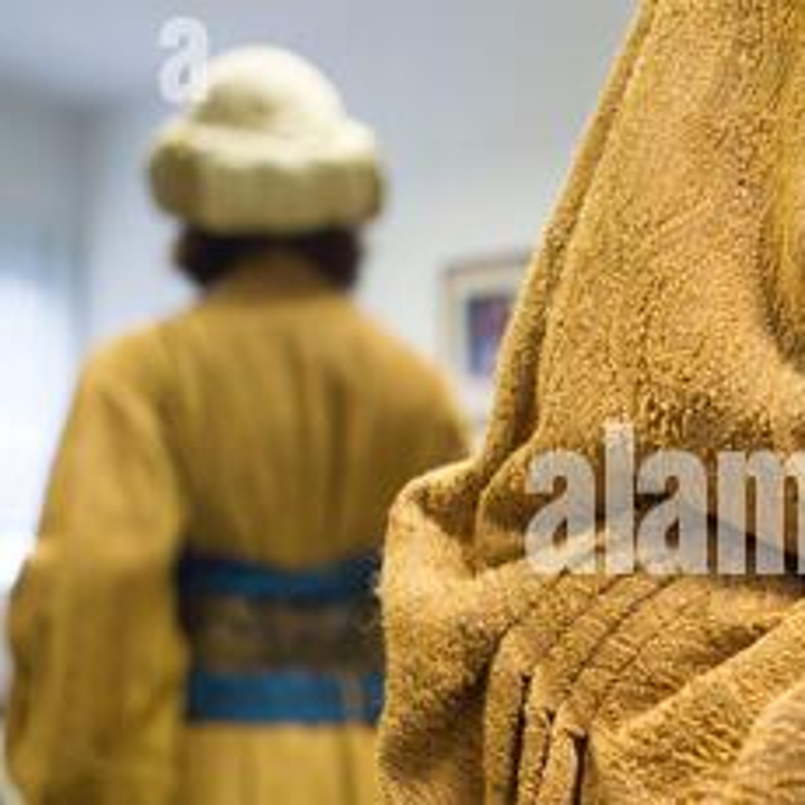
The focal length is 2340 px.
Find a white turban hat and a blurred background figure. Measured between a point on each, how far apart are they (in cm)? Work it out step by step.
White turban hat: pixel (267, 152), depth ≈ 254.9 cm
Blurred background figure: pixel (225, 617), depth ≈ 308.6 cm
Gap in the image plane ≈ 54.3 cm
Depth gap = 308.6 − 254.9 = 53.7 cm
Straight-line distance = √(gap in the image plane² + depth gap²) = √(54.3² + 53.7²) = 76.4 cm
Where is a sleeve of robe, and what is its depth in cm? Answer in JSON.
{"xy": [92, 666], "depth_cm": 290.0}
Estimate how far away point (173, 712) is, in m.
3.010
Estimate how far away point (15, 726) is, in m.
2.811
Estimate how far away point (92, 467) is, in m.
2.799
